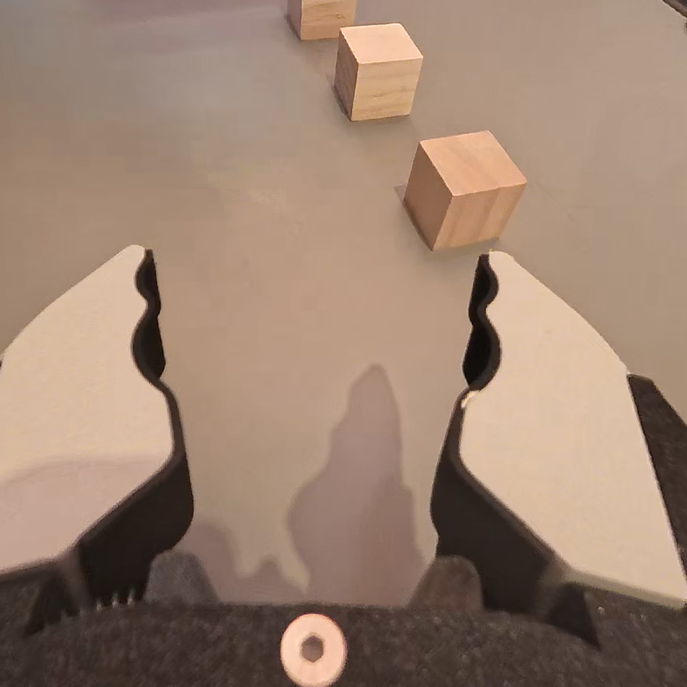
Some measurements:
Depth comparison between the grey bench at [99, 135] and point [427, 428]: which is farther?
grey bench at [99, 135]

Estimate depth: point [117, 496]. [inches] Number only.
2.7

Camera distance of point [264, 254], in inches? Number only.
9.9

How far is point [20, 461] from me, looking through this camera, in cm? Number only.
7.1

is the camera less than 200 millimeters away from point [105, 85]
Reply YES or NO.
NO.

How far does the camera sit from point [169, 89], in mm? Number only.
307

